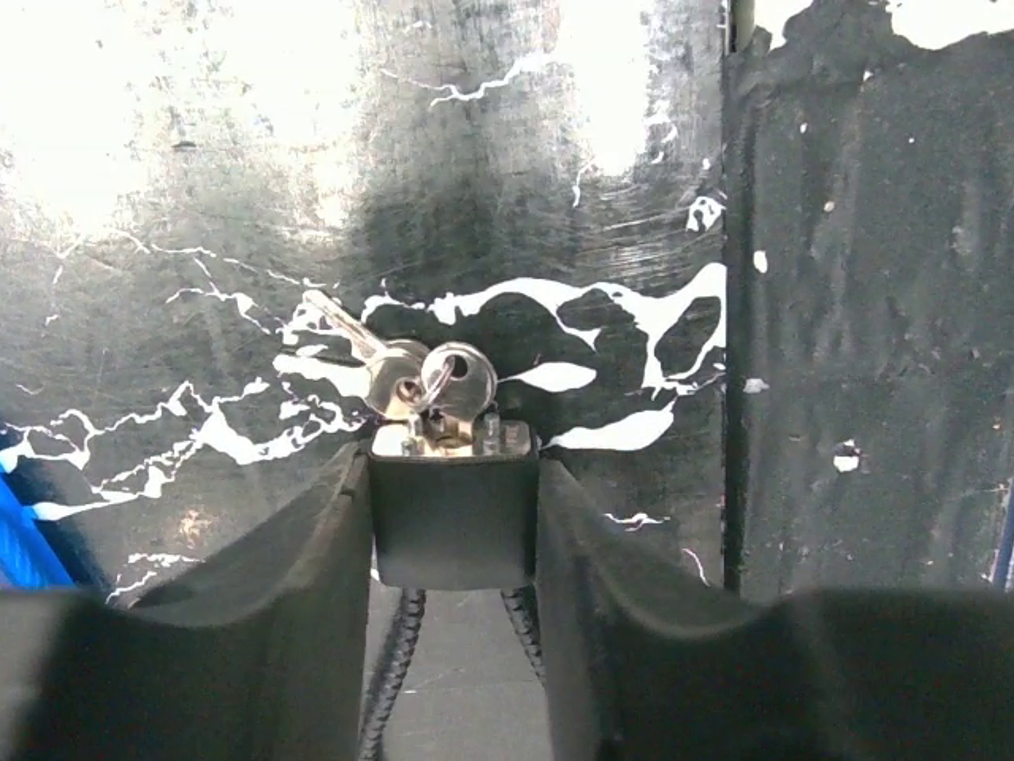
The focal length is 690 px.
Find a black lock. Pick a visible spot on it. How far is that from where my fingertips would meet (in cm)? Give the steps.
Where the fingertips would meet: at (454, 468), depth ≈ 14.9 cm
Black lock: at (452, 495), depth ≈ 13.0 cm
Ahead = object depth - fingertip depth = 13.0 - 14.9 = -1.9 cm
Right of the fingertips ≈ 0.0 cm
Down from the fingertips ≈ 0.3 cm
Total distance = √(ahead² + right² + down²) = √((-1.9)² + 0.0² + 0.3²) = 1.9 cm
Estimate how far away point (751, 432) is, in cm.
15.0
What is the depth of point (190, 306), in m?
0.138
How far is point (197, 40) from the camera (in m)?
0.120
